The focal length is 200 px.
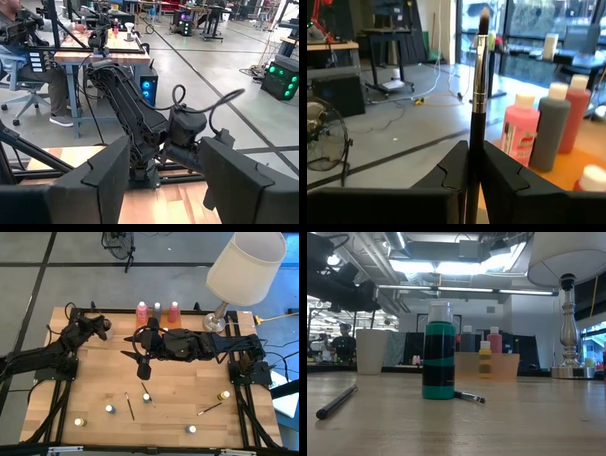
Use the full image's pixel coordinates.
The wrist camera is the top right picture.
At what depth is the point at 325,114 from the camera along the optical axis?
4.760ft

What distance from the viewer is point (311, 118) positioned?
1425 mm

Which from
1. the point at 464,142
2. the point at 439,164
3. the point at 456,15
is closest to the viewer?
the point at 439,164

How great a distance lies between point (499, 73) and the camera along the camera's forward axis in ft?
14.416

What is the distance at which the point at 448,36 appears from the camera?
15.913ft

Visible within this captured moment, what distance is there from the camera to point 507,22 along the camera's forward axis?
3.938m

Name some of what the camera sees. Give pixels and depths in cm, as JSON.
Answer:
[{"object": "thin dark brush", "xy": [477, 93], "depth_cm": 9.0}]

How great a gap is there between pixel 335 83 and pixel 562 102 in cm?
249.2

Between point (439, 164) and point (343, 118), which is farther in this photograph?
point (343, 118)

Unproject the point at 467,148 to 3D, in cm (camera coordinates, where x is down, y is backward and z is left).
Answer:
(1.7, -9.3, -0.5)

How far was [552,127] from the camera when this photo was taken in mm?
344

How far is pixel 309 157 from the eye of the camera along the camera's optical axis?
1502 millimetres

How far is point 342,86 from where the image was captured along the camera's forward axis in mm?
2309

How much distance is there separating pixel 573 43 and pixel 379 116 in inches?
113.87

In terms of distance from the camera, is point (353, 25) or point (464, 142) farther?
point (353, 25)

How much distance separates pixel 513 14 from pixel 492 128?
8.623ft

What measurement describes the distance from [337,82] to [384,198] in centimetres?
263.4

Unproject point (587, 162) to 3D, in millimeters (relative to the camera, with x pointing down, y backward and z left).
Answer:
(104, -412, -268)
